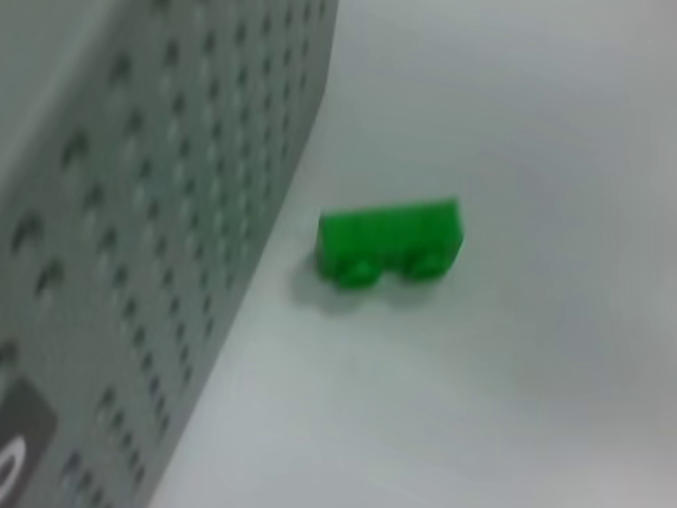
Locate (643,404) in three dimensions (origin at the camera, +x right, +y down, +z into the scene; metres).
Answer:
(0.066, 0.033, 0.238)

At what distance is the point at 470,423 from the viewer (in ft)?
0.767

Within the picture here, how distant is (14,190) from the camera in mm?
95

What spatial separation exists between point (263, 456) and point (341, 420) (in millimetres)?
19

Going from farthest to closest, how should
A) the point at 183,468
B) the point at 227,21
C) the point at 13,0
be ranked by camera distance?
1. the point at 183,468
2. the point at 227,21
3. the point at 13,0

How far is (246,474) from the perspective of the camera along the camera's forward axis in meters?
0.226

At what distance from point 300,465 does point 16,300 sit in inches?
5.18

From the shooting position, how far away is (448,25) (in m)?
0.279

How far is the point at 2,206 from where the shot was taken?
3.69 inches

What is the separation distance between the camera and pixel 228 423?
0.755 ft

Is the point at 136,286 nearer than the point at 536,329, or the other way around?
the point at 136,286

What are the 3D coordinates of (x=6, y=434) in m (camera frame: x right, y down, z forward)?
(-0.037, 0.020, 0.116)

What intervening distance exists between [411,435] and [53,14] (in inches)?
6.58

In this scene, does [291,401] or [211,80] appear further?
[291,401]

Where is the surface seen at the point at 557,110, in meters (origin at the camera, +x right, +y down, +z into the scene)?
(0.054, -0.036, 0.270)

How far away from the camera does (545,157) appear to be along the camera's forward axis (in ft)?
0.867

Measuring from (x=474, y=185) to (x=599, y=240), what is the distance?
0.103 feet

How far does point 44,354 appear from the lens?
118 millimetres

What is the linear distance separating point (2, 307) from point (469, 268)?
0.161 metres

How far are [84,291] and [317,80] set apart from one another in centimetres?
12.0

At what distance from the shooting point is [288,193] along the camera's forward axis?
0.256 m

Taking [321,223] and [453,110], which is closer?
[321,223]

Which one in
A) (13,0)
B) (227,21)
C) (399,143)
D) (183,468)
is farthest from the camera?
(399,143)
